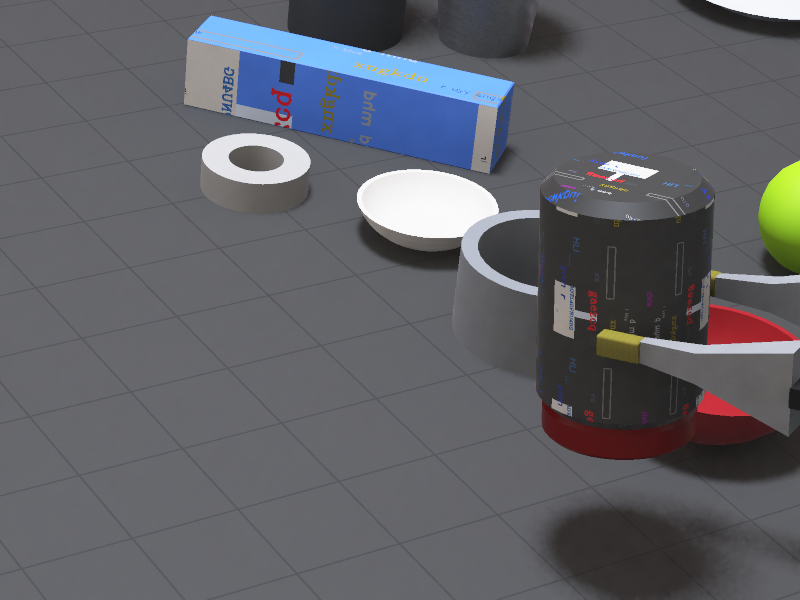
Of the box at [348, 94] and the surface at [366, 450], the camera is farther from the box at [348, 94].
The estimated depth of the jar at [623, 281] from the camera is 1.11 meters.
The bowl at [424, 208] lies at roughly 1.47 meters from the camera.
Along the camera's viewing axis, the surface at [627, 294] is 1.11 meters out.
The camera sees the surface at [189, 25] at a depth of 1.66 meters.
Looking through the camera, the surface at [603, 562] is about 1.19 meters away.
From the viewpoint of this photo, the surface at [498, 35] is 1.65 meters away.
